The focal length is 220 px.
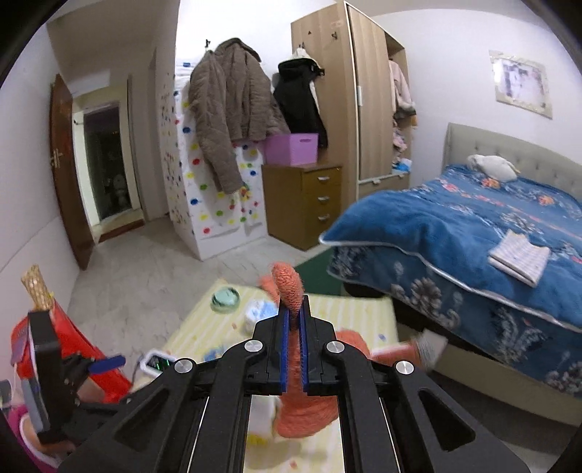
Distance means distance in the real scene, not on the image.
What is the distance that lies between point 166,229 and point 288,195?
158.0 centimetres

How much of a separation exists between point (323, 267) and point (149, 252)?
1543mm

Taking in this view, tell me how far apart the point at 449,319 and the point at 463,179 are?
1.48 metres

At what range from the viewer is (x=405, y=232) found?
49.0cm

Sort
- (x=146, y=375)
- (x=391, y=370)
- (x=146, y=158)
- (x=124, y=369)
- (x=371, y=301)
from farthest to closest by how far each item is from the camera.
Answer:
(x=146, y=158), (x=124, y=369), (x=371, y=301), (x=146, y=375), (x=391, y=370)

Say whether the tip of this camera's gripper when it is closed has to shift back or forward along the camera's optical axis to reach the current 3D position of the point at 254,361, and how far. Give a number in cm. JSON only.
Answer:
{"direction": "back", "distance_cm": 5.6}

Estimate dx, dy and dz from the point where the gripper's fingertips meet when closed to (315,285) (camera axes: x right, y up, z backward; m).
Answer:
(0.120, -0.178, -1.127)

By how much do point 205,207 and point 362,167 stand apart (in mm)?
1164

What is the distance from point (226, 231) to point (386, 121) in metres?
1.62

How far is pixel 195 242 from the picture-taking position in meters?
1.51

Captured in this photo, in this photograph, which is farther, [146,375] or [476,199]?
[476,199]

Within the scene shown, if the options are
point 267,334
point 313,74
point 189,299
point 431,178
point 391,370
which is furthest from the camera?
point 431,178

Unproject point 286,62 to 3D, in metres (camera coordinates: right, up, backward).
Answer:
(-0.056, 1.417, -1.286)

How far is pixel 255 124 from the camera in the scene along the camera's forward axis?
1351 millimetres

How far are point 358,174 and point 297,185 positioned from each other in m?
0.48

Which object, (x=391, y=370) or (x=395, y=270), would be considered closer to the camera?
(x=391, y=370)

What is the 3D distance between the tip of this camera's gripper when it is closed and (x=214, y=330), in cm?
38.6

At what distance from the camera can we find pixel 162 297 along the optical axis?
120.0 centimetres

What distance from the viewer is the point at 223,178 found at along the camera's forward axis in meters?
1.30

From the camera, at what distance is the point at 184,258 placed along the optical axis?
1.62m

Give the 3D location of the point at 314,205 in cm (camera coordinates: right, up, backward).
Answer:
(14.3, 28.7, -152.5)

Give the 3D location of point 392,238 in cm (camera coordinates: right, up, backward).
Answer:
(23.9, 2.2, -51.1)

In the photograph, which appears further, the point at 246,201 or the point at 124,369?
the point at 246,201

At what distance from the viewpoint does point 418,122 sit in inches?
75.84

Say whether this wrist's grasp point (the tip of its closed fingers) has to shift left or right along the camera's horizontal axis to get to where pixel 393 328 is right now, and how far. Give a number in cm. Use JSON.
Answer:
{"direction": "right", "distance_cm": 22.4}

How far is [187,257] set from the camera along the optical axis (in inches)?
64.27

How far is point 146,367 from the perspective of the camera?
1.042ft
